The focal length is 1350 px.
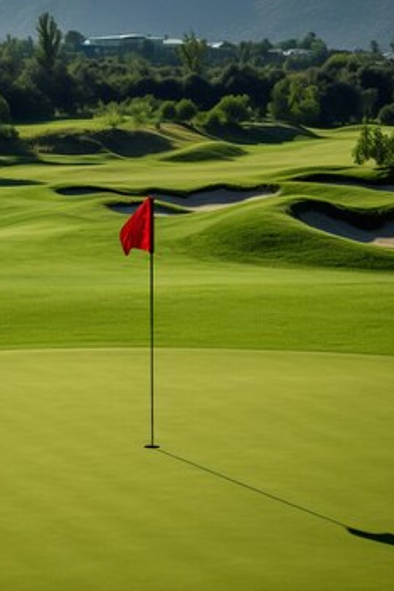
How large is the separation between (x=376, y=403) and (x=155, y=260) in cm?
2287

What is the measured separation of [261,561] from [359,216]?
110ft

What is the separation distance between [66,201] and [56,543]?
48.0m

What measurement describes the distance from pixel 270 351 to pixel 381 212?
2023 centimetres

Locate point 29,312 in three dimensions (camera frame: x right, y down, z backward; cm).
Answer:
(-398, 40, -3211)

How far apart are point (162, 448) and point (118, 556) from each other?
4287 millimetres

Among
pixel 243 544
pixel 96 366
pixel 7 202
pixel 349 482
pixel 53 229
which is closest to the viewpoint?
pixel 243 544

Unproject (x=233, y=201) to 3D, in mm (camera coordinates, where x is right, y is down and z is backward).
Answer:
(1494, -3890, -55817)

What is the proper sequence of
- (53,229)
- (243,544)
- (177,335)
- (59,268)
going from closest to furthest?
1. (243,544)
2. (177,335)
3. (59,268)
4. (53,229)

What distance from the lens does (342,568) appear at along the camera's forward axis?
12.5 metres

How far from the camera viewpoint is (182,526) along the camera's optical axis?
44.8 feet

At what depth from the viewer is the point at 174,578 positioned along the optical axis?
1213 cm

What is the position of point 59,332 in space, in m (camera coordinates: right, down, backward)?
(-2.95, 0.80, -29.12)

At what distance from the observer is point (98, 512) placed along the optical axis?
14.1m

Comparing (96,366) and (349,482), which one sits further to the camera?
(96,366)

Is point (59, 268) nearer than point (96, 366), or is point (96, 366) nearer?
point (96, 366)

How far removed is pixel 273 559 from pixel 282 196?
37990mm

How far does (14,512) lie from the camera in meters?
14.2

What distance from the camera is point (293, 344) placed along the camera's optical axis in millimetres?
27302

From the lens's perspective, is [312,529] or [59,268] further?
[59,268]

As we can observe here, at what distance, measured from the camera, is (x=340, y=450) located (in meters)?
17.1

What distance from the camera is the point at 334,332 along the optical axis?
28.9 metres

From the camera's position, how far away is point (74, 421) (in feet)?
61.0
